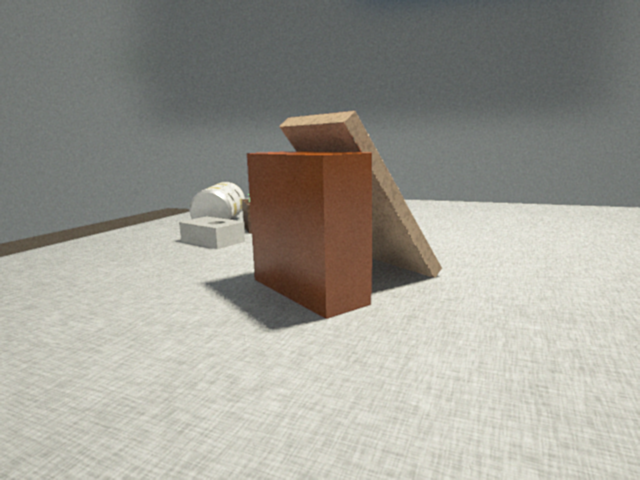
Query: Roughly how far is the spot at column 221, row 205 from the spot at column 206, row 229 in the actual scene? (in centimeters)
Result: 9.6
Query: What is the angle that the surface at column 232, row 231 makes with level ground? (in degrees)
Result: 90
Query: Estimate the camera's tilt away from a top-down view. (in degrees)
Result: 77
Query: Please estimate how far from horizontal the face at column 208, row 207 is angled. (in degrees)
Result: 90
